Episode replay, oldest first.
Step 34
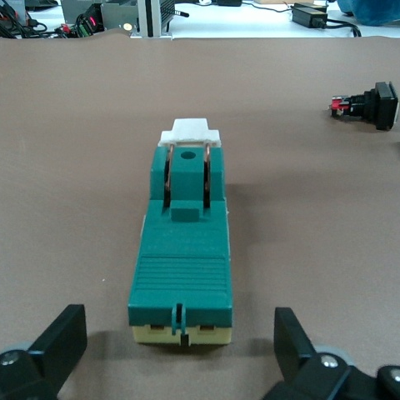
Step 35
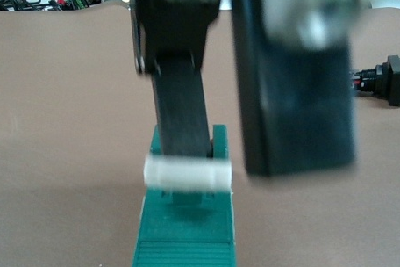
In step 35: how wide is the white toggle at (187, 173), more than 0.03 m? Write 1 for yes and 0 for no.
0

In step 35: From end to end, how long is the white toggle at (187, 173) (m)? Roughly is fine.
Approx. 0.04 m

